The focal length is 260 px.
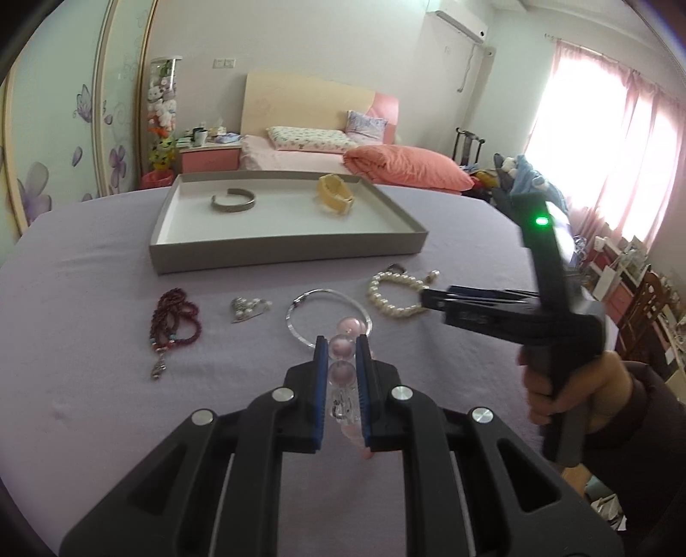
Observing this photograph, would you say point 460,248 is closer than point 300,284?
No

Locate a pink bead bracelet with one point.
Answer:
(342, 359)

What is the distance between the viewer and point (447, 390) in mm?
193

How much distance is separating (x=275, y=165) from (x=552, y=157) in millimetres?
2636

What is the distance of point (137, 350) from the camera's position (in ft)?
0.505

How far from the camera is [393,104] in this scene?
2169 millimetres

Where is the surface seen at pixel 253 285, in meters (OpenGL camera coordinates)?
(-0.083, -0.005, -0.240)

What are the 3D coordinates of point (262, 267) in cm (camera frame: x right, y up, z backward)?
(-8.1, 1.3, -26.1)

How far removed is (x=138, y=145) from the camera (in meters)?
1.405

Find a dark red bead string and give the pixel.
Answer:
(174, 319)

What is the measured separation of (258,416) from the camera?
6.2 cm

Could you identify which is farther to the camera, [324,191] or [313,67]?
[313,67]

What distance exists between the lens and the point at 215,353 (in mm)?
175

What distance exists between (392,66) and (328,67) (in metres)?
0.690

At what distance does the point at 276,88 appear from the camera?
167.3 centimetres

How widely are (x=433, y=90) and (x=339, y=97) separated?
119.7cm

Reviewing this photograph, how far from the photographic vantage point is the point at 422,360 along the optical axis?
0.214 meters

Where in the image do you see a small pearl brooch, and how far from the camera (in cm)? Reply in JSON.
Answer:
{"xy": [249, 307], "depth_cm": 21.3}

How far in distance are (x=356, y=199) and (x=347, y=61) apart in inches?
88.34
